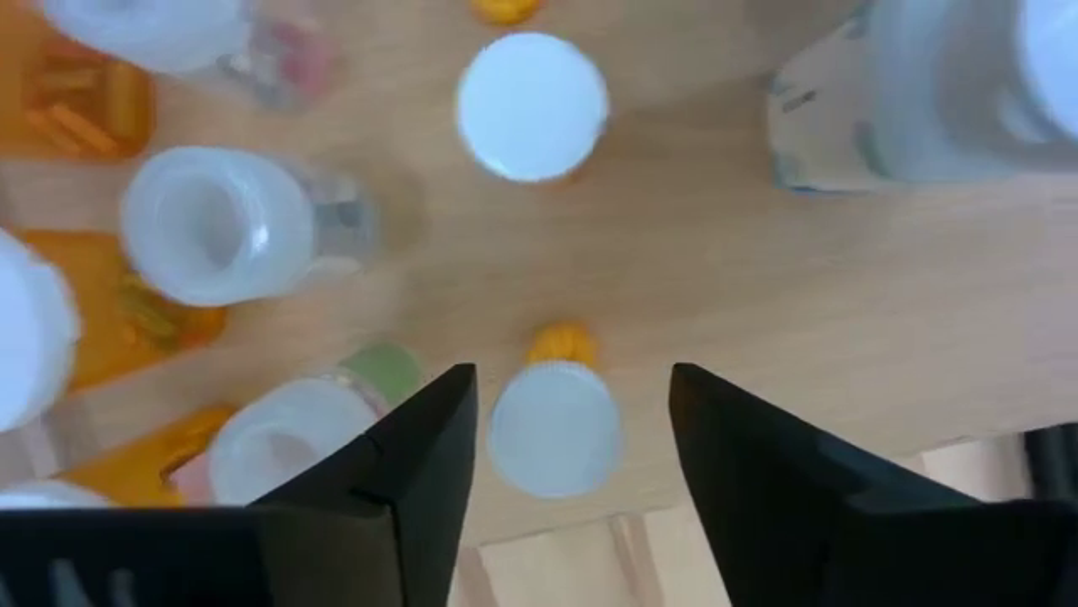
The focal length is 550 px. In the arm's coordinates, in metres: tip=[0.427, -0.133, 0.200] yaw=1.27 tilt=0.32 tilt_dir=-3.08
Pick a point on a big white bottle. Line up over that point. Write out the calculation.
Big white bottle: pixel (944, 85)
Going straight down, the gripper lands at: (588, 399)
Offset right in the image ≈ 0.056 m
Offset up in the image ≈ 0.055 m
Image right, in the arm's axes = (cos(yaw), sin(yaw)) = (cos(1.27), sin(1.27)) = (0.296, 0.955)
Image up, in the arm's axes = (-sin(yaw), cos(yaw)) = (-0.955, 0.296)
Move = offset right × image right + offset up × image up = 0.056 × (0.296, 0.955) + 0.055 × (-0.955, 0.296) = (-0.036, 0.070) m
Goal = tip + move = (0.427, -0.133) + (-0.036, 0.070) = (0.391, -0.063) m
Length of the move = √((-0.036)² + 0.070²) = 0.079 m
Lined up before moving (within 0.02 m)? 0.079 ≥ 0.02, so no
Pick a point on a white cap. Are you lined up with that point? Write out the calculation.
White cap: pixel (553, 420)
Going straight down, the gripper lands at: (588, 399)
Offset right in the image ≈ -0.006 m
Offset up in the image ≈ -0.002 m
Image right, in the arm's axes = (cos(yaw), sin(yaw)) = (cos(1.27), sin(1.27)) = (0.296, 0.955)
Image up, in the arm's axes = (-sin(yaw), cos(yaw)) = (-0.955, 0.296)
Move = offset right × image right + offset up × image up = -0.006 × (0.296, 0.955) + (-0.002) × (-0.955, 0.296) = (0.000, -0.006) m
Goal = tip + move = (0.427, -0.133) + (0.000, -0.006) = (0.427, -0.139) m
Length of the move = √(0.000² + (-0.006)²) = 0.006 m
Lined up (within 0.02 m)? 0.006 < 0.02, so yes
